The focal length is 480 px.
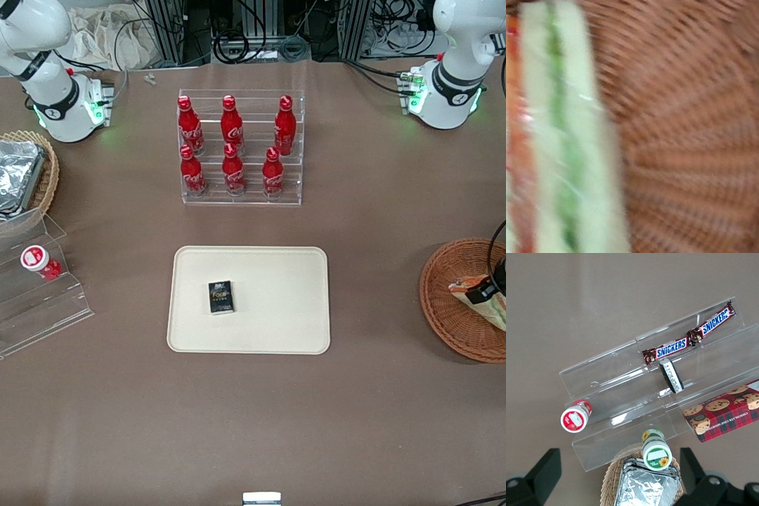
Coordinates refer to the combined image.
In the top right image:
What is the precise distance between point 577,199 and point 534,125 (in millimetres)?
38

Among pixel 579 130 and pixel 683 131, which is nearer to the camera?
pixel 579 130

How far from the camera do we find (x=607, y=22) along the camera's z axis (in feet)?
0.79

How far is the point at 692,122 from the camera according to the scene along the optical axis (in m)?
0.25

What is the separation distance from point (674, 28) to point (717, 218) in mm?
102

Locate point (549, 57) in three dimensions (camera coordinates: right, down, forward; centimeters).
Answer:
(-3.8, -3.2, 21.5)

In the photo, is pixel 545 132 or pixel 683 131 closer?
pixel 545 132

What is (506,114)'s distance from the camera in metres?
0.21

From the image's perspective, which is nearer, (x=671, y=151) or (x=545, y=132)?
(x=545, y=132)

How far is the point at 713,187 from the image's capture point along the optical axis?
25.5cm

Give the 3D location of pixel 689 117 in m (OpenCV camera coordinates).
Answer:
(0.029, -0.004, 0.249)

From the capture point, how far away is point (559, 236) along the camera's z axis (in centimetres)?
20.7

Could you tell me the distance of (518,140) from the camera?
0.684 ft

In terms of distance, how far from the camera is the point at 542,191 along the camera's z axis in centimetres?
20.8

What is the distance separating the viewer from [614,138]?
0.24 metres

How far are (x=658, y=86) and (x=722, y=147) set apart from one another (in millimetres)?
46

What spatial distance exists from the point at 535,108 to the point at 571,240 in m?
0.06

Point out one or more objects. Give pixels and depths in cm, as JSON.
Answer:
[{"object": "sandwich", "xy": [549, 181], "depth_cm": 20.8}]
